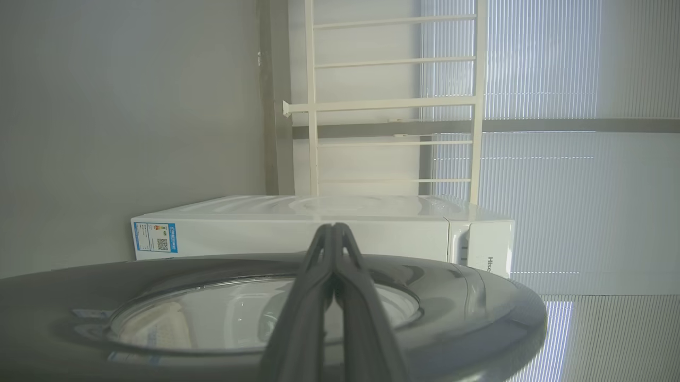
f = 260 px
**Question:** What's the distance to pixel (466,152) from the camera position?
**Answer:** 1161 mm.

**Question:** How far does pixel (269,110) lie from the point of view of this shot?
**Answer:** 1142 mm.

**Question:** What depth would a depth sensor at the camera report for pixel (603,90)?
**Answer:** 1064 mm.

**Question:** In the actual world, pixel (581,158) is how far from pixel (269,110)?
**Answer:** 1417 mm.

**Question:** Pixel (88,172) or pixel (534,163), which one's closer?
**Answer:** Pixel (88,172).

